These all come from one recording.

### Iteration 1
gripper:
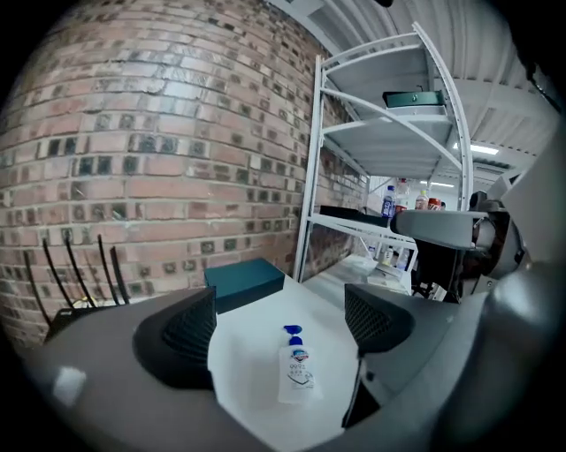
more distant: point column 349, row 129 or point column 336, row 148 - Point column 336, row 148.
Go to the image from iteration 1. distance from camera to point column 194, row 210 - 34.4 centimeters.

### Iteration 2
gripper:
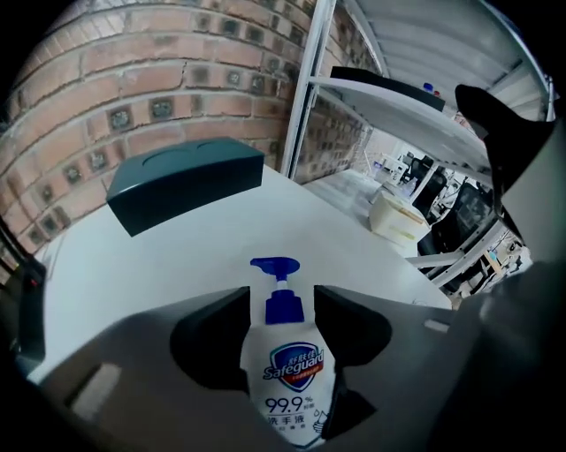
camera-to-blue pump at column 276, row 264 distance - 11.8 centimeters.
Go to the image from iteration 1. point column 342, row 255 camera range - 115.2 centimeters.
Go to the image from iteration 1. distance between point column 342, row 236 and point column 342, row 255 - 22.0 centimeters.
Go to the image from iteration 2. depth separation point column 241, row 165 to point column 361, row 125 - 55.6 centimeters.
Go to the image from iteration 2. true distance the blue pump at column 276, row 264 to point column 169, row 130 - 30.5 centimeters.
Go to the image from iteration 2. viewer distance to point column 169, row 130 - 17.9 centimeters.
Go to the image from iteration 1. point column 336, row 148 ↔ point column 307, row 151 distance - 21.1 centimeters.
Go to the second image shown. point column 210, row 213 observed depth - 18.2 centimeters.
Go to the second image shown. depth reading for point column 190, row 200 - 16.7 centimeters.
